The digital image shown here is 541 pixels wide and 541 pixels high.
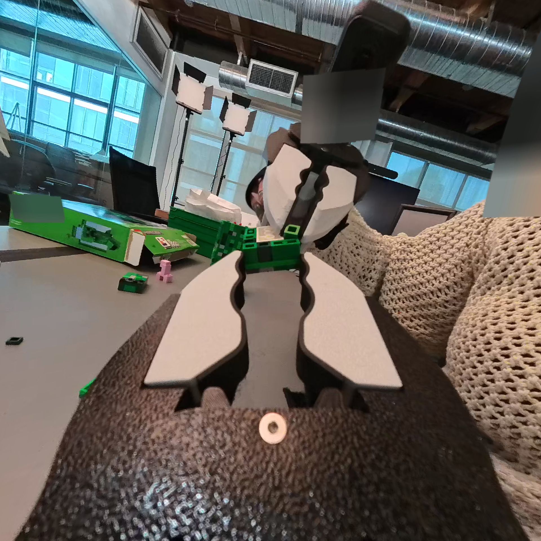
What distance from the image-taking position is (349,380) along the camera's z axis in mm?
63

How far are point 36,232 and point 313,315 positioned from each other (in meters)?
0.64

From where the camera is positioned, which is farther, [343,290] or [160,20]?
[160,20]

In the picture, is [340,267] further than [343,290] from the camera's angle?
Yes

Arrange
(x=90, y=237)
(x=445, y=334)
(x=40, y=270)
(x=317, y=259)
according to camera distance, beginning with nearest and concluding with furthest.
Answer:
(x=317, y=259), (x=445, y=334), (x=40, y=270), (x=90, y=237)

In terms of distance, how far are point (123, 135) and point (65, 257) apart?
5049 millimetres

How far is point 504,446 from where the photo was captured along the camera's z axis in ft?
0.55

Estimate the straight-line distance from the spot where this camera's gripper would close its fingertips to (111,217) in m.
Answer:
0.51

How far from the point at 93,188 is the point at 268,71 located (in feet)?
10.10

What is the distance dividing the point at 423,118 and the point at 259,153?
8.846ft

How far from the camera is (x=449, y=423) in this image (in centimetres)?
5.4

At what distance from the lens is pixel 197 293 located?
0.09m

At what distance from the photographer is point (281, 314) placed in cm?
45.6

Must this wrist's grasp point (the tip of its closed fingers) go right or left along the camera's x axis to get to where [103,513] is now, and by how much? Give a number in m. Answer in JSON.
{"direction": "left", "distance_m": 0.029}

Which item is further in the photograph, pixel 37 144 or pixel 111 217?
pixel 37 144

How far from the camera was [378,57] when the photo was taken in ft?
0.53

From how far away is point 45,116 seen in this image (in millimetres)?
4147

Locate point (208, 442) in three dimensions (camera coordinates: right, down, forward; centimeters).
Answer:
(-1.3, 3.6, 4.7)

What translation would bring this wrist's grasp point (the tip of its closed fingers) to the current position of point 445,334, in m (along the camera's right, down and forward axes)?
(0.233, 0.095, 0.159)

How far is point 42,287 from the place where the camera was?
292 mm

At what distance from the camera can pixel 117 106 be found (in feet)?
13.41

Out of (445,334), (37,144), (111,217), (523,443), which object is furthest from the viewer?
(37,144)

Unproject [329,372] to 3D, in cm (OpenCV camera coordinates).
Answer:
(1.7, 3.0, 6.6)

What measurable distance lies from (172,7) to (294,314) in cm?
453.8

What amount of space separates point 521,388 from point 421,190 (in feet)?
16.36

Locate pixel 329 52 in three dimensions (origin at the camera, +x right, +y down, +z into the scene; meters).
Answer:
(0.739, -2.733, 2.842)

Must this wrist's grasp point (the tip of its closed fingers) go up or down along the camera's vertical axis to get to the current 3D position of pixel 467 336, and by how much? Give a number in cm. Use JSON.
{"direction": "down", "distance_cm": 7.2}
